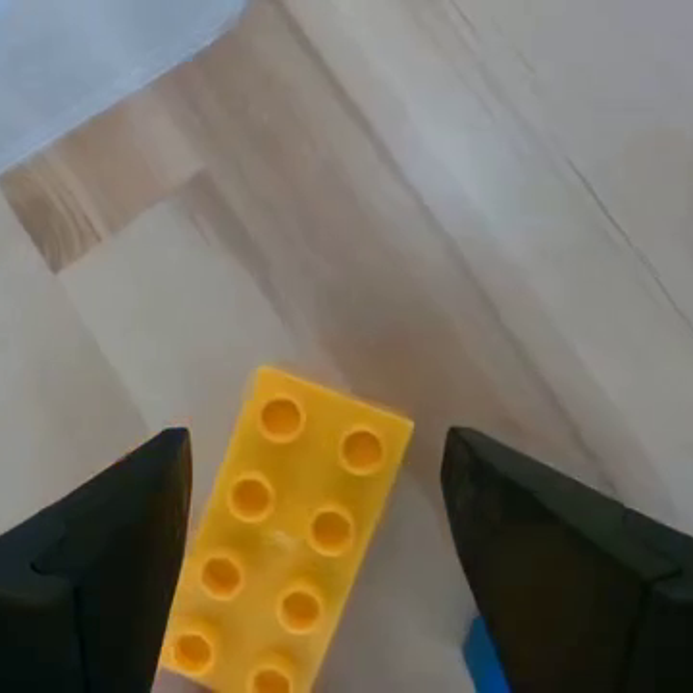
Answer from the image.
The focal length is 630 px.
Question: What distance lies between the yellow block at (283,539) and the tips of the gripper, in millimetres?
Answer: 20 millimetres

